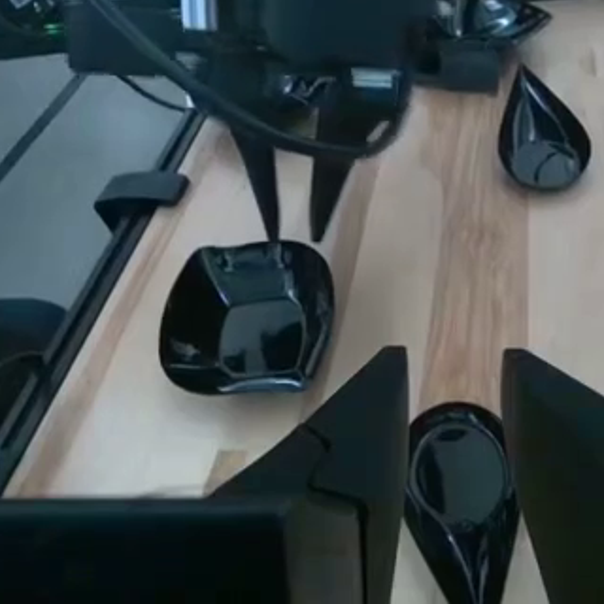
What width must the gripper clear to close on the black plate at column 248, row 319, in inches? Roughly is fine. Just the number.
3
What distance is the black plate at column 248, row 319 from the camera at, in inches? Roughly is fine. Just the number.
12
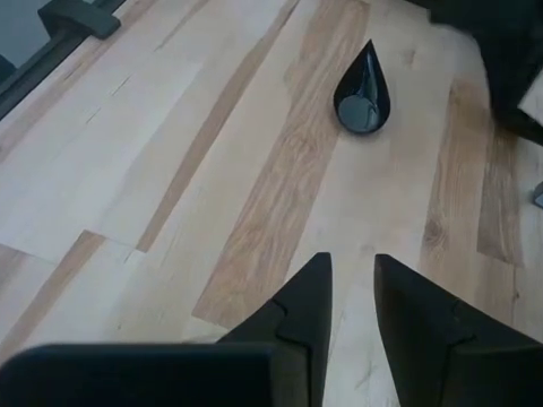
What width must the gripper clear to close on the glossy black teardrop plate, in inches? Roughly is fine. Just the number.
2
What distance is the glossy black teardrop plate from the camera at, in inches? Roughly is fine. Just the number.
13
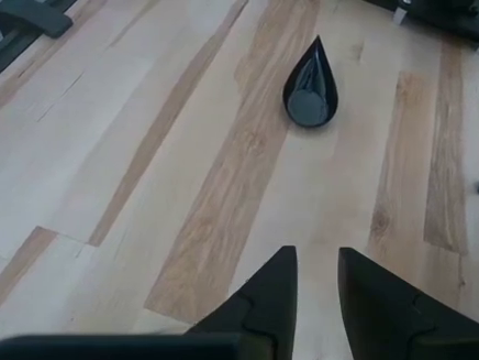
What distance is the glossy black teardrop plate from the camera at, in inches? Roughly is fine. Just the number.
13
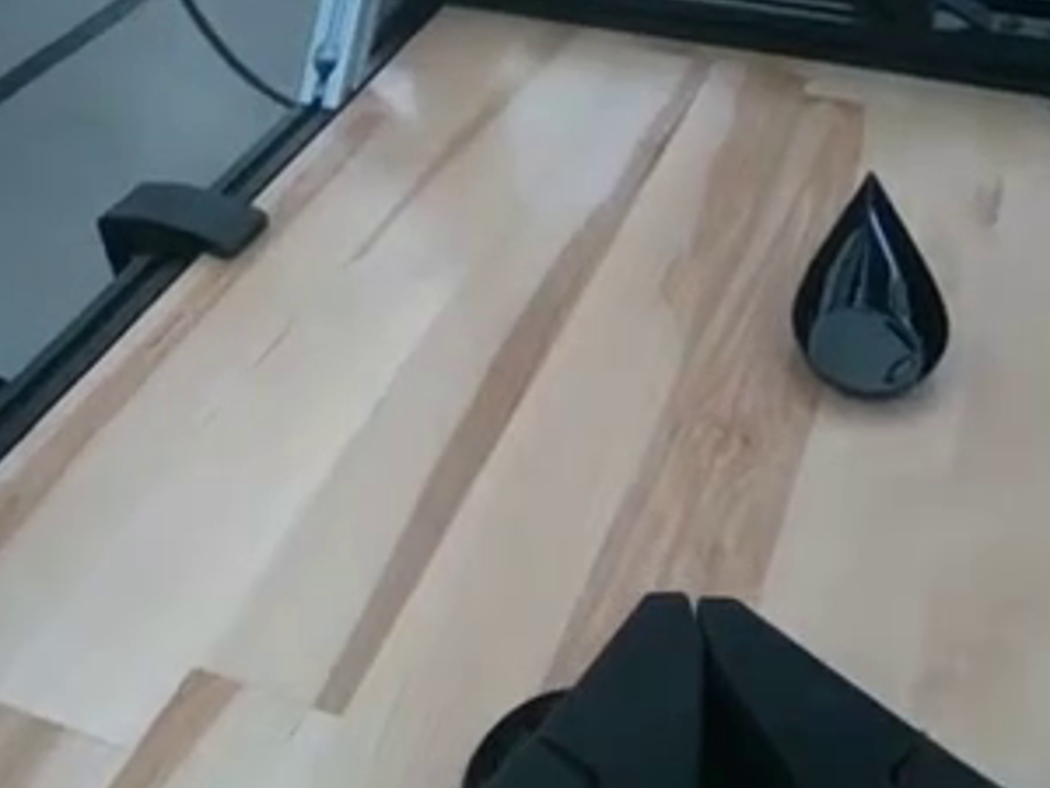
What distance is the glossy black teardrop plate at column 869, row 299 from the camera at, in inches? Roughly is fine. Just the number.
15
